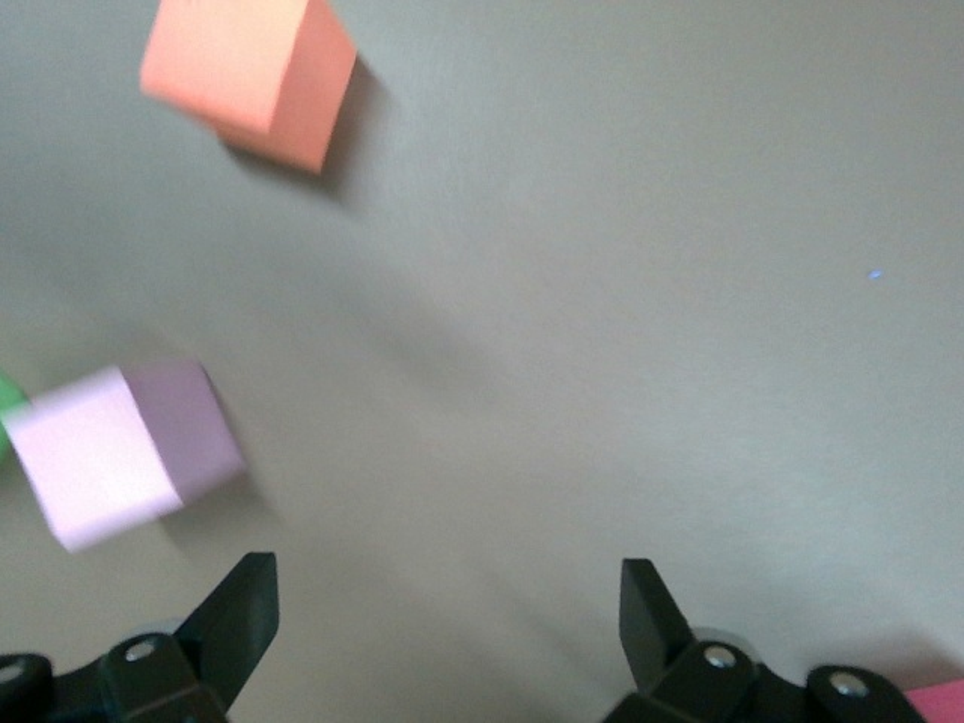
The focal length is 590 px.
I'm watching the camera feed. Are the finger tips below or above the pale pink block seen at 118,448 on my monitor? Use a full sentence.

The finger tips appear below the pale pink block seen at 118,448 in the photo.

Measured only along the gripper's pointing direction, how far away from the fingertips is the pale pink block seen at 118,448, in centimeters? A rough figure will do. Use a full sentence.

To be level with the pale pink block seen at 118,448, the gripper must still advance 9 cm.

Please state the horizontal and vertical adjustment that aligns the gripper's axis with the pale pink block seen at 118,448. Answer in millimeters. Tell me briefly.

Go 147 mm to the left and 21 mm up.

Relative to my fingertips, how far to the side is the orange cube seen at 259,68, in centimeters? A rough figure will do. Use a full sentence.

The lateral offset of the orange cube seen at 259,68 from the gripper fingertips is 8 cm to the left.

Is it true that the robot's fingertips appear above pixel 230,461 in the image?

No.

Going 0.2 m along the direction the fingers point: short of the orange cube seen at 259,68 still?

no

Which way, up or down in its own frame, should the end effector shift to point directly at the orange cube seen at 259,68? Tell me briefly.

Go up.

